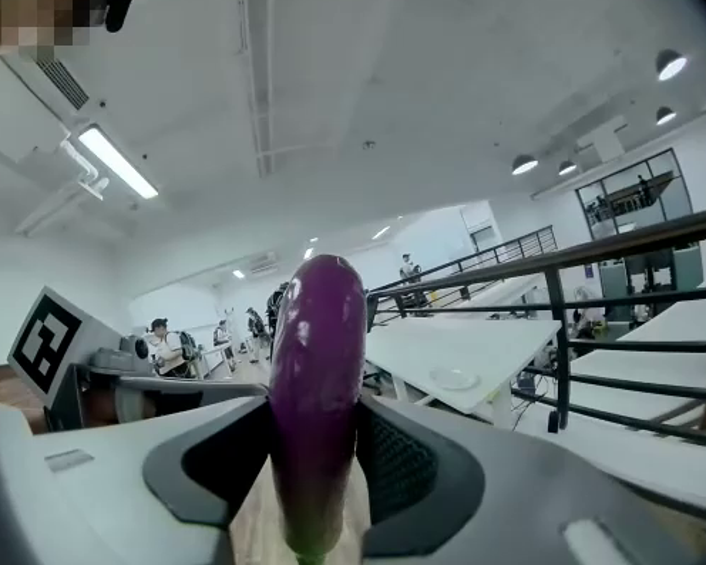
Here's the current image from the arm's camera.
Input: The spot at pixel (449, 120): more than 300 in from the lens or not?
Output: Nope.
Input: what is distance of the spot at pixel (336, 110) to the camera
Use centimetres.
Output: Approximately 260.6 cm.
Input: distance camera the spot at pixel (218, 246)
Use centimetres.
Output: Approximately 297.6 cm.
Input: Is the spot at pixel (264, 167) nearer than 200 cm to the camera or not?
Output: Nope.
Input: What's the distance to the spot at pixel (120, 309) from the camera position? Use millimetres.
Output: Approximately 2245 mm.
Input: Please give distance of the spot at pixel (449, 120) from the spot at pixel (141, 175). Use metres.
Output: Approximately 4.834 m.
